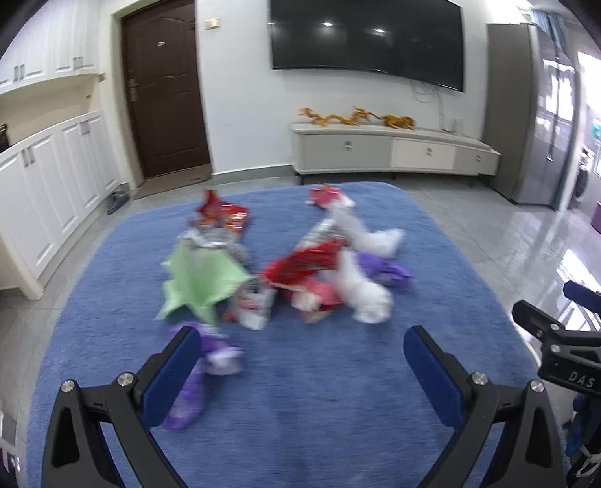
distance camera the purple wrapper at x=212, y=353
In meters, please. Digits only.
Answer: 0.160
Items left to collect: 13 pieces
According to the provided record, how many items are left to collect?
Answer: 13 pieces
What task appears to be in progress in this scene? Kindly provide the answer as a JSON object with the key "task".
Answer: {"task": "clearing crumpled wrappers and paper from a blue surface"}
Measure how far the purple wrapper at x=212, y=353 and the blue towel-covered table at x=306, y=404 are from each other. In meters, please. Digits only.
Answer: 0.082
Distance of the brown door at x=164, y=90 from camera < 1.3 m? Reply YES or NO.
Answer: NO
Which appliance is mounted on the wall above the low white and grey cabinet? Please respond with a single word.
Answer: Television
Looking at this photo, what's the depth of pixel x=387, y=223? In meters, please. Digits only.
Answer: 0.343
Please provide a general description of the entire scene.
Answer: Crumpled wrappers and paper in several colours lie scattered on a blue, fabric-like surface, with dark gripper jaws bearing blue pads in the foreground. Behind the surface is a room with a glossy tiled floor, a dark brown door, white cupboards and a low cabinet beneath a wall-mounted screen. A tall grey refrigerator stands on the right.
